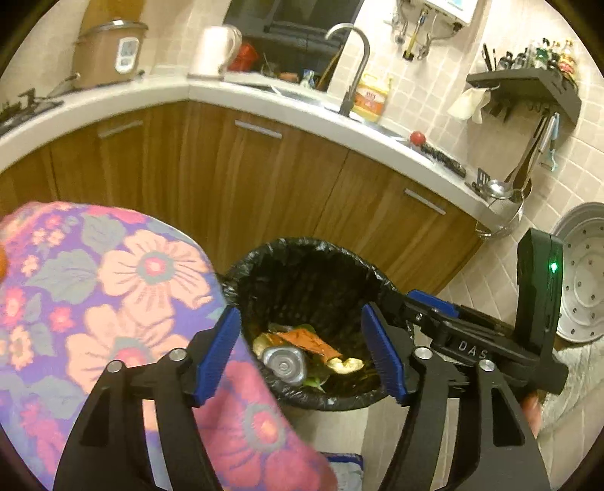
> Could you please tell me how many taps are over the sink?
One tap
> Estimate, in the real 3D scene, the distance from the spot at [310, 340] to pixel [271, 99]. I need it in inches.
22.3
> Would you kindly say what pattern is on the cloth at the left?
A floral pattern
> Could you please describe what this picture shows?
A black gripper with blue pads is held in front of a black-lined bin containing some rubbish, in a kitchen with wooden cabinets and a white curved counter.
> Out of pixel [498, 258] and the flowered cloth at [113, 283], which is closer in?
flowered cloth at [113, 283]
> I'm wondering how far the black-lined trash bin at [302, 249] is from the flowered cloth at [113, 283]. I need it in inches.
11.0
